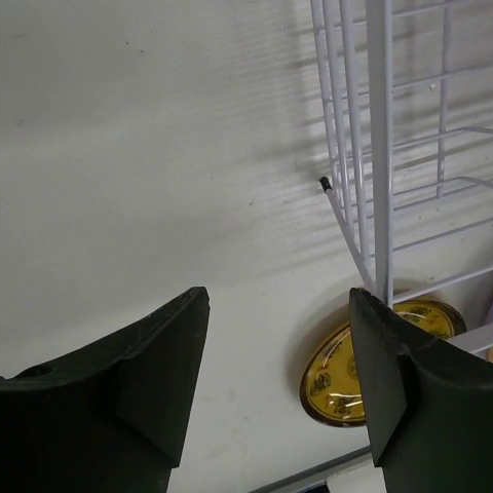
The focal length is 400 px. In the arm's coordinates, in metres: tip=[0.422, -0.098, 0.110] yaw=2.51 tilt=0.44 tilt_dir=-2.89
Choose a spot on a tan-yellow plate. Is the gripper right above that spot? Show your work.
Tan-yellow plate: pixel (331, 394)
Spot straight below the gripper: (233, 195)
Error right in the image ≈ 0.070 m
Error up in the image ≈ -0.200 m
Image right, in the arm's axes = (cos(yaw), sin(yaw)) = (cos(2.51), sin(2.51)) = (-0.807, 0.590)
Image up, in the arm's axes = (-sin(yaw), cos(yaw)) = (-0.590, -0.807)
Move = error right × image right + error up × image up = 0.070 × (-0.807, 0.590) + (-0.200) × (-0.590, -0.807) = (0.062, 0.203) m
Target = tip + move = (0.422, -0.098) + (0.062, 0.203) = (0.484, 0.105) m
Distance to move = √(0.062² + 0.203²) = 0.212 m
Lined up (within 0.02 m)? 0.212 ≥ 0.02, so no
